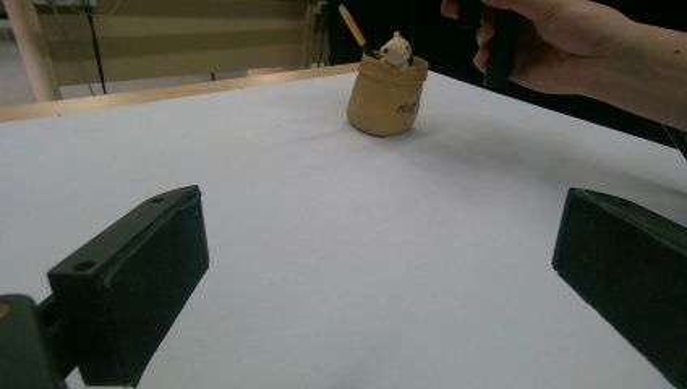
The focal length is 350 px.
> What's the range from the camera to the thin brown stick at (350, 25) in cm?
About 35.7 cm.
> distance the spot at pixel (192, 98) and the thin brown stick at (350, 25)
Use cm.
About 20.4 cm, straight-line.
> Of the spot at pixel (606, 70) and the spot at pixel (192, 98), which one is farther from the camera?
The spot at pixel (192, 98).
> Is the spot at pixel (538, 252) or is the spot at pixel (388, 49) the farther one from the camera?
The spot at pixel (388, 49) lies farther out.
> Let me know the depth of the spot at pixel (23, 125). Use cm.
Its depth is about 30.5 cm.
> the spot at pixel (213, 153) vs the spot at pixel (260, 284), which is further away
The spot at pixel (213, 153) is further.
